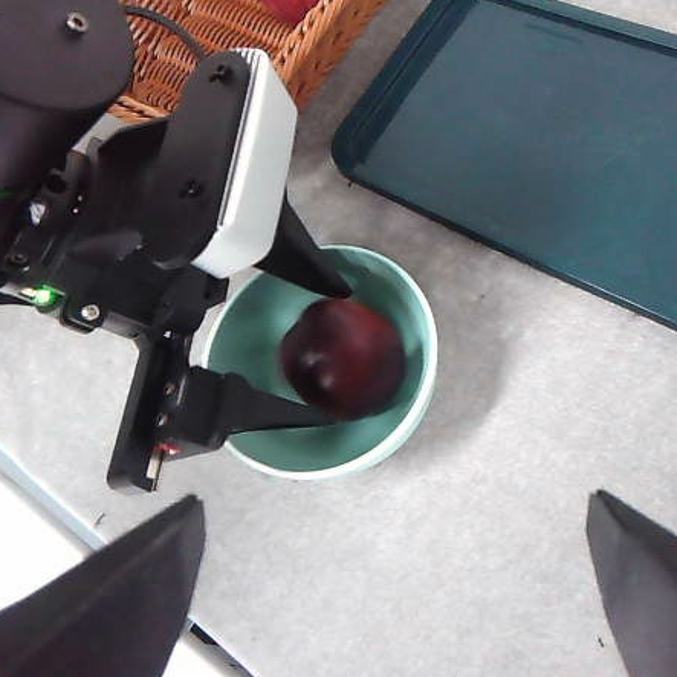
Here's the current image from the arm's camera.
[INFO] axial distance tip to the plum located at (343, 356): 194 mm.
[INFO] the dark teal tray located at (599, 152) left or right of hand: Right.
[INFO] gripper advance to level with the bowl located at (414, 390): 210 mm.
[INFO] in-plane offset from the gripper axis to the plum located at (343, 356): Left by 25 mm, down by 47 mm.
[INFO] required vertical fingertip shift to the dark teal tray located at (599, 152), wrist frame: Up by 35 mm.
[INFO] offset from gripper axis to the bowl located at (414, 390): Right by 9 mm, down by 72 mm.
